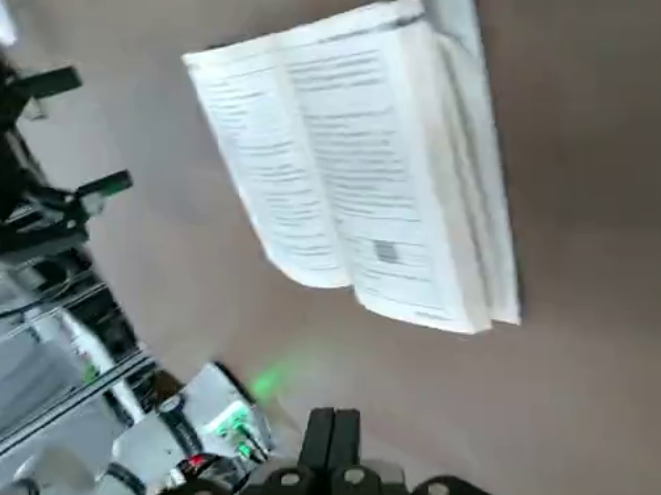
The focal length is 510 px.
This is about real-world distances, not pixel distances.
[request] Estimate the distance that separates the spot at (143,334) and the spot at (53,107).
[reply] I get 72.2 centimeters.
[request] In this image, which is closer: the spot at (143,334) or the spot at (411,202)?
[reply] The spot at (411,202) is closer to the camera.
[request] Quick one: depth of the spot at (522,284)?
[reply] It's about 36.5 centimeters away.
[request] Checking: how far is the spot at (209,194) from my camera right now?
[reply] Approximately 69.0 centimeters.
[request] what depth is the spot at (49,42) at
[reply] About 85.4 centimeters from the camera.
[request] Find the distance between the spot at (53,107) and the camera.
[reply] That's 102.2 centimeters.
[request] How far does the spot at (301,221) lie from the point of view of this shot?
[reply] I'd say 48.6 centimeters.
